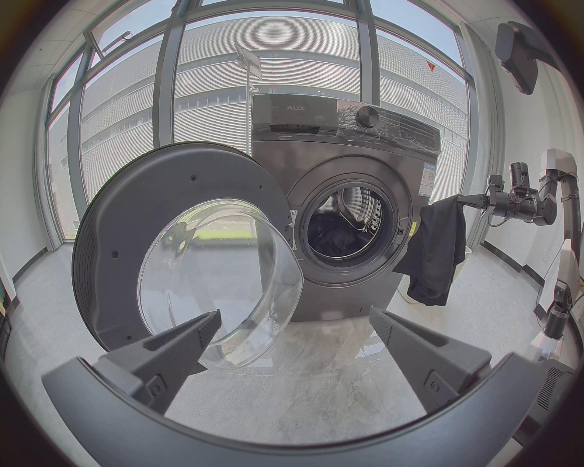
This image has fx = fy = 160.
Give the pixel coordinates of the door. (183, 243)
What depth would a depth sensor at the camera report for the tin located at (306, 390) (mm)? No tin in this image
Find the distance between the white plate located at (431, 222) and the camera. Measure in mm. No white plate in view
